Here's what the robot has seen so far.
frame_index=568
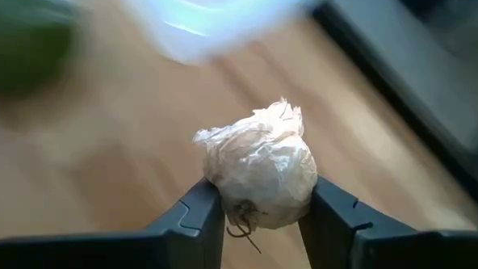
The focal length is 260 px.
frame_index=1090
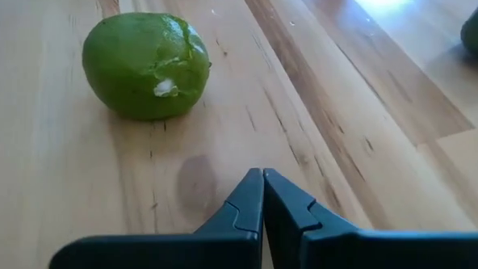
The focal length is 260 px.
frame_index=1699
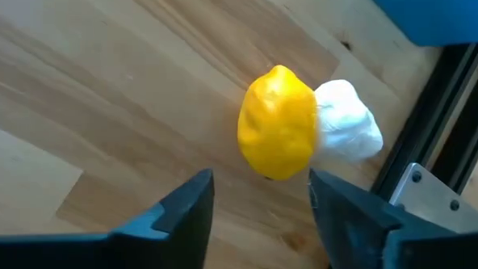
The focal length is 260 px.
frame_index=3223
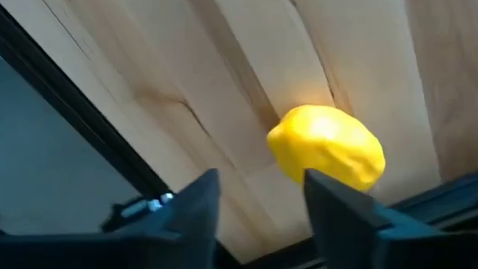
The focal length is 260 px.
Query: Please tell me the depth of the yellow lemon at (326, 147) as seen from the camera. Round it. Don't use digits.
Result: Six inches.
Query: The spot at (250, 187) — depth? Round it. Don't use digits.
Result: Eight inches.
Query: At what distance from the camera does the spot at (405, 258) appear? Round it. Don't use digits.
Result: Two inches.
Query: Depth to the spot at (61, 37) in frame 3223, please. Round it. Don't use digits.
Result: Six inches.
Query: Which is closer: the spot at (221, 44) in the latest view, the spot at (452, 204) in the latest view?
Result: The spot at (221, 44) in the latest view.
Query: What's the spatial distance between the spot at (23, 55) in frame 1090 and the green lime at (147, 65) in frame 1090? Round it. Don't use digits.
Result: Four inches.
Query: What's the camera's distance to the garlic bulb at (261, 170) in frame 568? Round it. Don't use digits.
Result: Three inches.
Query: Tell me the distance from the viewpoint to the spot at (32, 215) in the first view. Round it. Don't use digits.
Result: Six inches.
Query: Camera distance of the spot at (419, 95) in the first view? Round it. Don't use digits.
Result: Twelve inches.
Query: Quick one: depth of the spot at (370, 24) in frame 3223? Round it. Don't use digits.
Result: Six inches.
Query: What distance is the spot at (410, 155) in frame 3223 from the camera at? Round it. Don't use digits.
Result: Eight inches.
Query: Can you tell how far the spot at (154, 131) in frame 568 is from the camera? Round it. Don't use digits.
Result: Seven inches.
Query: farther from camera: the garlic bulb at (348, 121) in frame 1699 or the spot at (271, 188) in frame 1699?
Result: The spot at (271, 188) in frame 1699.
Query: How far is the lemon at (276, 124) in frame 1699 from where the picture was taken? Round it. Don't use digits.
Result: Six inches.
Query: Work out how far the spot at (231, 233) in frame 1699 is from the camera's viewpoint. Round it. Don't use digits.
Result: Eight inches.
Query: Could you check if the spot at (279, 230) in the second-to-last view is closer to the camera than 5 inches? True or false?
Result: False.
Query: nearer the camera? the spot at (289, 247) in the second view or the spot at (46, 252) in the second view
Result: The spot at (289, 247) in the second view.
